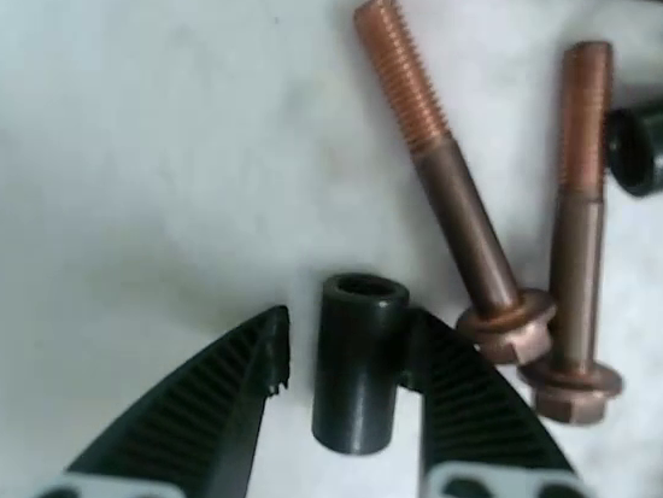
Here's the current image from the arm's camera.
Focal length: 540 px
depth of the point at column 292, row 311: 131 mm.
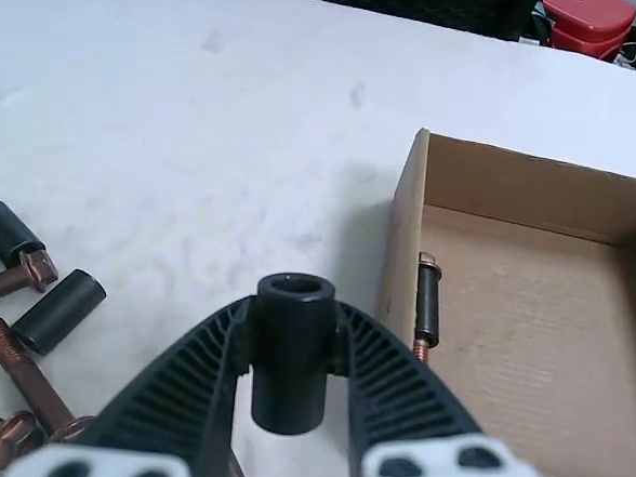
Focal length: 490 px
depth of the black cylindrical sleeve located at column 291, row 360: 121 mm.
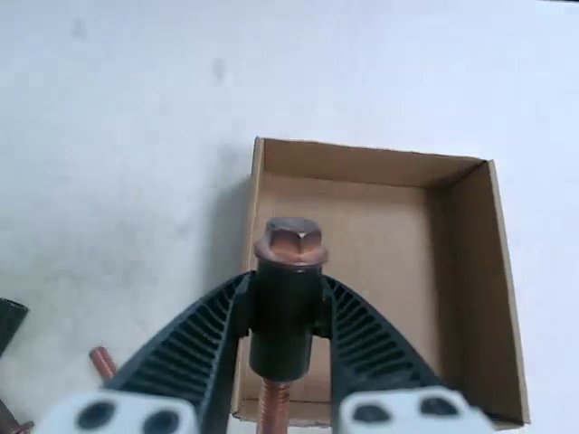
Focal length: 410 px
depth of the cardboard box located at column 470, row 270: 263 mm.
